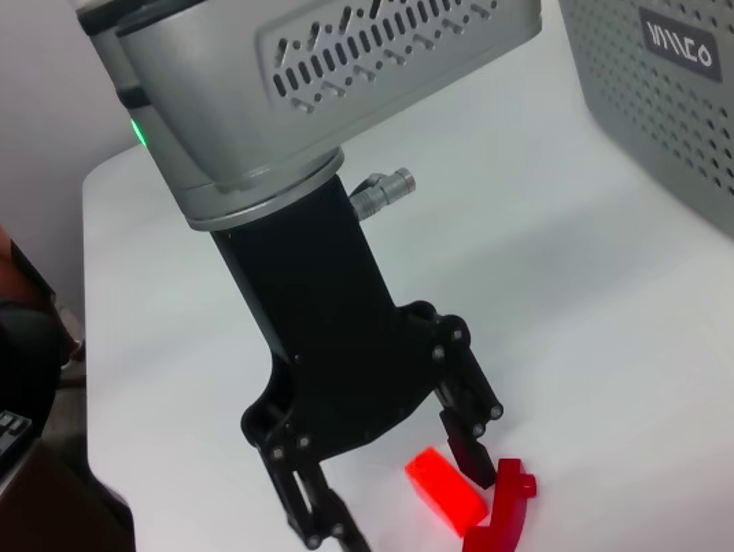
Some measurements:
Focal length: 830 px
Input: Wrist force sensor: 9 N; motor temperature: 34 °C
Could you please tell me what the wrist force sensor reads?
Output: The wrist force sensor reads 9 N.
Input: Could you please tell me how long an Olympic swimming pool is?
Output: 50 metres
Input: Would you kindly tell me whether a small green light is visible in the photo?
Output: Yes, it is.
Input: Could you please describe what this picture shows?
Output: A silver and black robot gripper is held over a white table with two red objects near its fingers and a grey perforated basket nearby.
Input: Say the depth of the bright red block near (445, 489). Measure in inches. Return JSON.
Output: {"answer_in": 13.4}
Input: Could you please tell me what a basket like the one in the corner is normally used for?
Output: Holding or storing things
